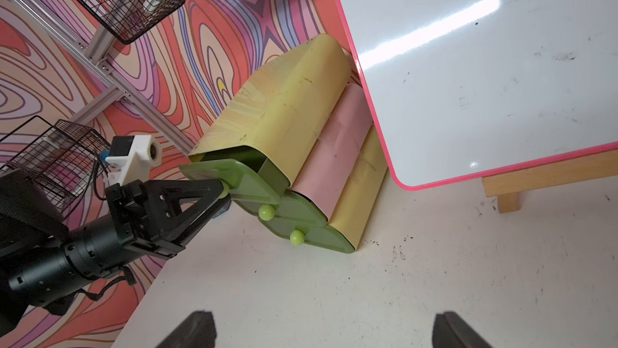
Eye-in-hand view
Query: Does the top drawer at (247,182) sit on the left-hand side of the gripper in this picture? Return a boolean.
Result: true
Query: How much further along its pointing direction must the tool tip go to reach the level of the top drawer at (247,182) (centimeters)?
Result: About 20.1 centimeters.
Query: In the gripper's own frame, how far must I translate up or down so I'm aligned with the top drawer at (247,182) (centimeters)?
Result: Down by 4.8 centimeters.
